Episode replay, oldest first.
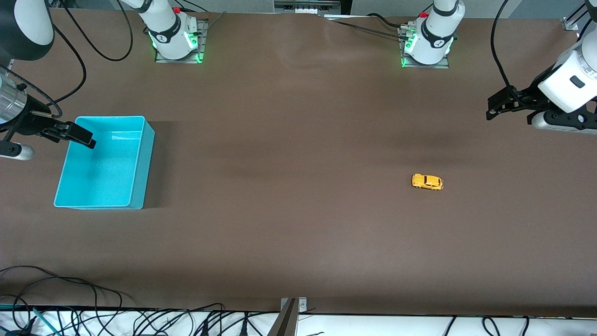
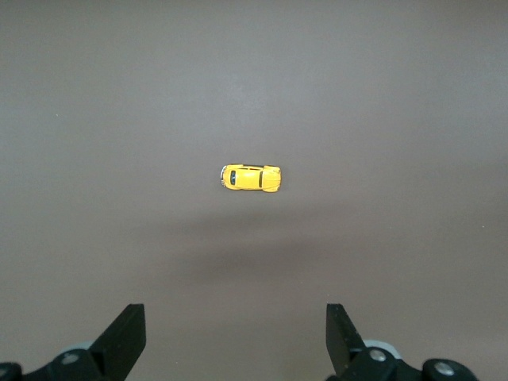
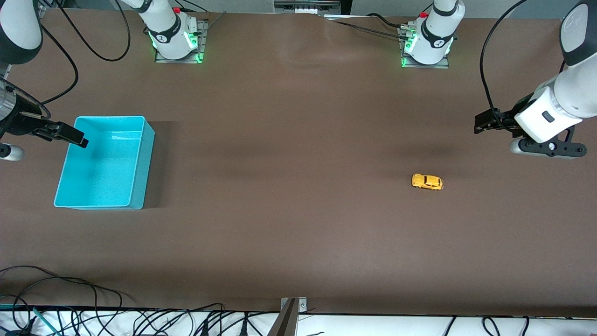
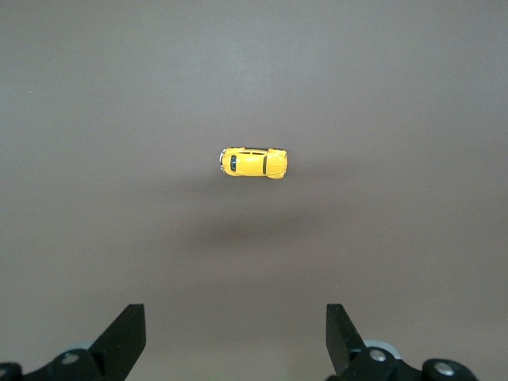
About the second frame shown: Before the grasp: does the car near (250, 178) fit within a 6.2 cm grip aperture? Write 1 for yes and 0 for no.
1
